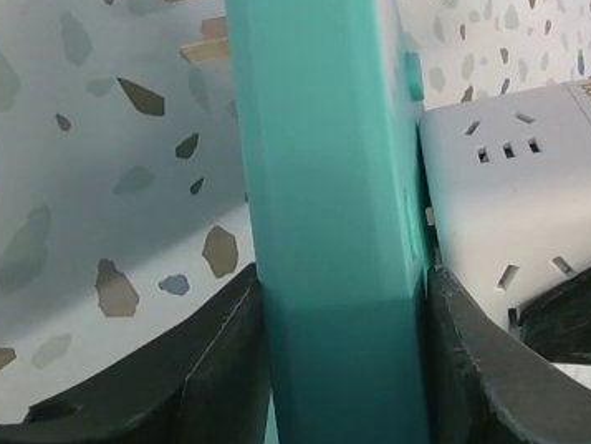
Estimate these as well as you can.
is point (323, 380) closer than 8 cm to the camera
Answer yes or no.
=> no
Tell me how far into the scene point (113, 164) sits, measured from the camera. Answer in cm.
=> 19.8 cm
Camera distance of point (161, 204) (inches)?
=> 8.4 in
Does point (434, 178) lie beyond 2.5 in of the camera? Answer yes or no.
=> yes
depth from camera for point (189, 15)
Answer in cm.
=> 20.8 cm
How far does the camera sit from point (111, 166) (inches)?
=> 7.8 in
